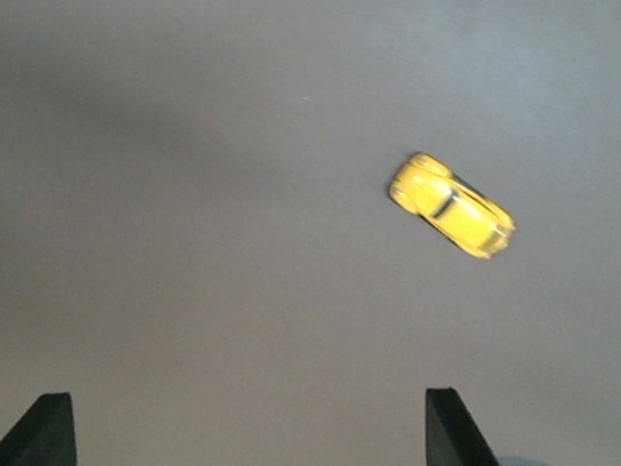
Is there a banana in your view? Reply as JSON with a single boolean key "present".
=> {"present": false}
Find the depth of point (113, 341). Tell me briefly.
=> Close to 0.551 m.
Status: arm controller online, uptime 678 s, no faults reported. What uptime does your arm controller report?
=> 678 s
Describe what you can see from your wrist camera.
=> A small yellow toy car with rounded fenders sits on a plain grey surface, toward the upper right of the view. Two dark gripper fingertips show along the bottom edge. A sliver of something bluish-grey is just visible near the bottom right corner.
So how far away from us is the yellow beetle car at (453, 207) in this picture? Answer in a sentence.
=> The camera is 0.481 m from the yellow beetle car at (453, 207).
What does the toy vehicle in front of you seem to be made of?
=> Painted metal or plastic
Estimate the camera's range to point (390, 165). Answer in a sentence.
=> It's roughly 0.505 m from the lens.
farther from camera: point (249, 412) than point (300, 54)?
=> Yes.
